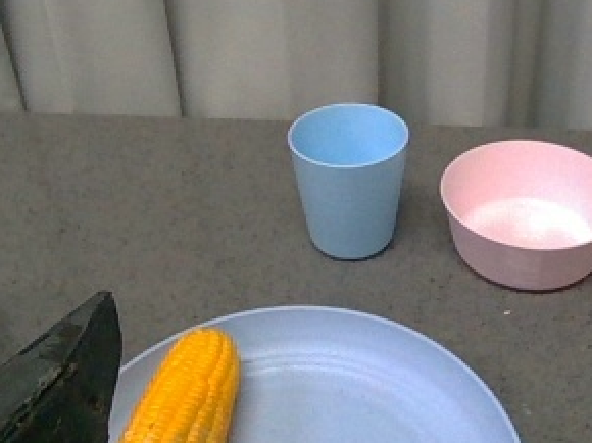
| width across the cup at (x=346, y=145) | 6.4 cm. |
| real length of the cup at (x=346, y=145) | 10.3 cm. |
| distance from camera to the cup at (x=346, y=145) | 56.0 cm. |
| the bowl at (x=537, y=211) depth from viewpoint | 57.5 cm. |
